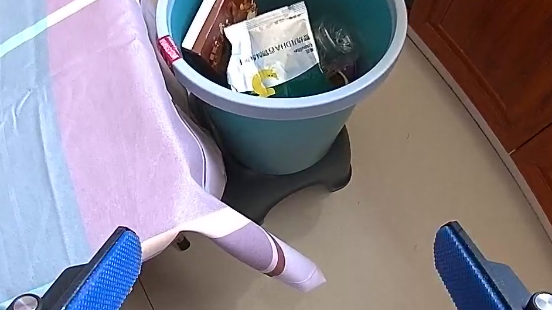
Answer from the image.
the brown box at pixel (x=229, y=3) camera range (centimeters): 35.8
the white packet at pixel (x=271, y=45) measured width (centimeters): 9.4
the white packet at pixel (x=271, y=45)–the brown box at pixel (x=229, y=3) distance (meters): 0.064
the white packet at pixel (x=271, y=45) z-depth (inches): 14.7
